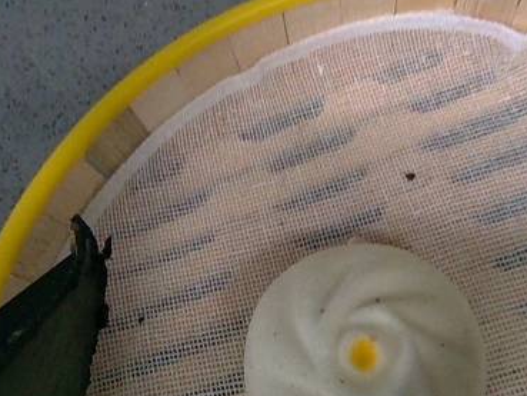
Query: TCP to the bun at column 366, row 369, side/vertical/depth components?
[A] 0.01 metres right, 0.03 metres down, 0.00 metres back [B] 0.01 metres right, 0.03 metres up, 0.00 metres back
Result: A
